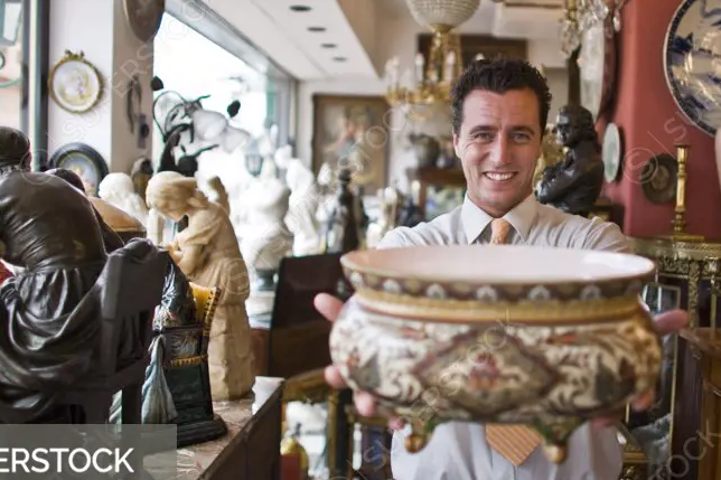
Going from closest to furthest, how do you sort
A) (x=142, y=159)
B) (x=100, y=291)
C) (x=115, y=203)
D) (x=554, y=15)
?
1. (x=100, y=291)
2. (x=115, y=203)
3. (x=142, y=159)
4. (x=554, y=15)

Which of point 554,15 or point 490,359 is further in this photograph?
point 554,15

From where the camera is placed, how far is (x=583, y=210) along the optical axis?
321 cm

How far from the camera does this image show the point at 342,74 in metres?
10.7

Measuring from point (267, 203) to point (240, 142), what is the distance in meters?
0.77

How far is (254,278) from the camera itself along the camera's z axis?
4.60 m

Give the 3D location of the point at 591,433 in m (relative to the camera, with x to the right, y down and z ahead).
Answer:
(0.44, 0.37, 1.45)

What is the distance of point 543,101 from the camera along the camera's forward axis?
153 cm

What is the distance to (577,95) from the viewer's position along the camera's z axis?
5876 mm

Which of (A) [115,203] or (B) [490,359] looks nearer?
(B) [490,359]

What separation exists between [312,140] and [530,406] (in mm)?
10477

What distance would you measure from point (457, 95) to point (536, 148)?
0.65ft

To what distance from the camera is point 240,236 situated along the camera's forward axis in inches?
204

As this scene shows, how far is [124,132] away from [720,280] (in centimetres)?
290

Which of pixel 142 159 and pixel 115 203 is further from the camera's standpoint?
pixel 142 159

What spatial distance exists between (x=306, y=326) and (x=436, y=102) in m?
4.02

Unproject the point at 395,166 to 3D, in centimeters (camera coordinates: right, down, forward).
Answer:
(51, -104, 1085)

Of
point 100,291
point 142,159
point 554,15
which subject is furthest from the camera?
point 554,15

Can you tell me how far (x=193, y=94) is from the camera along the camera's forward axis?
5.55 metres

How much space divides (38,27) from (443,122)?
24.0ft

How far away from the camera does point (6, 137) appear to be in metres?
1.31

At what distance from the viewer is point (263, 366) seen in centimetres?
363

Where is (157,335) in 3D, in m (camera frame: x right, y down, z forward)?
(-0.42, 0.20, 1.65)
